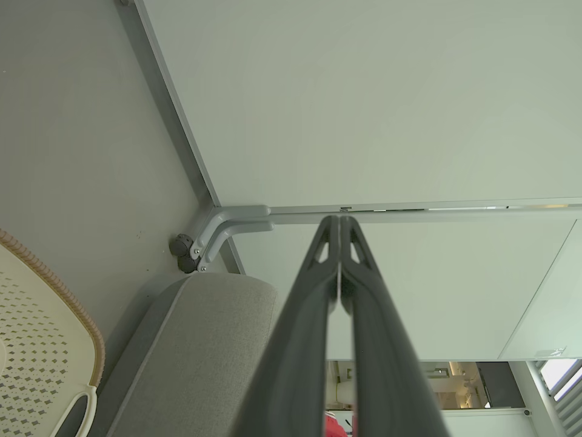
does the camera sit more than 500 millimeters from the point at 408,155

Yes

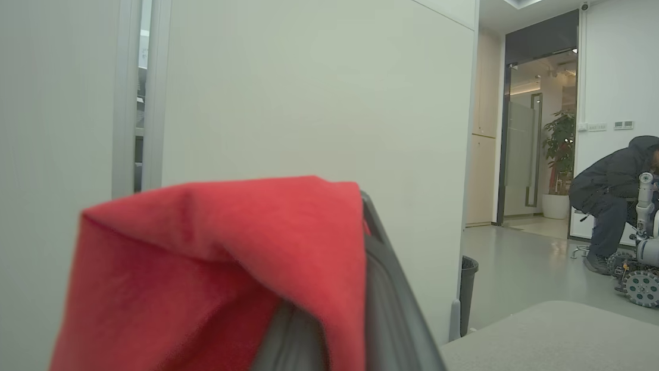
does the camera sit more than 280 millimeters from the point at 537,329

Yes

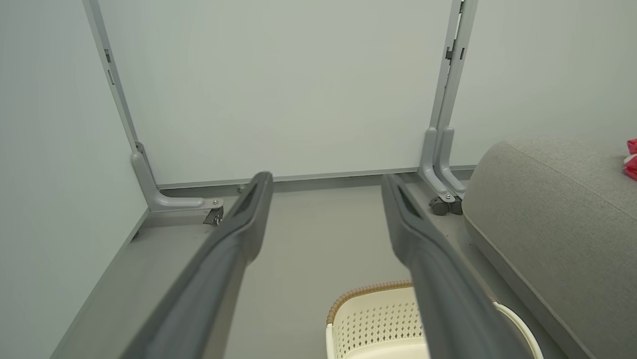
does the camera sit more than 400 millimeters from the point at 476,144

Yes

